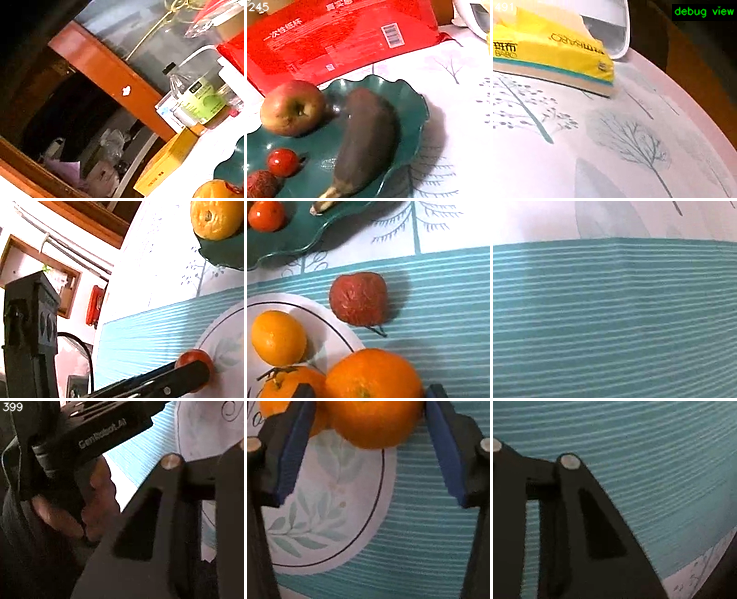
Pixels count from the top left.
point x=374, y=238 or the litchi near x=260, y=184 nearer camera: point x=374, y=238
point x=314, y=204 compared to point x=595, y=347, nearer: point x=595, y=347
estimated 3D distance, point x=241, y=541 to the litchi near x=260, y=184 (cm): 24.0
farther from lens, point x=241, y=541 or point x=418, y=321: point x=418, y=321
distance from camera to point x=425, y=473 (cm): 12.4
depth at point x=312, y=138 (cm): 24.0
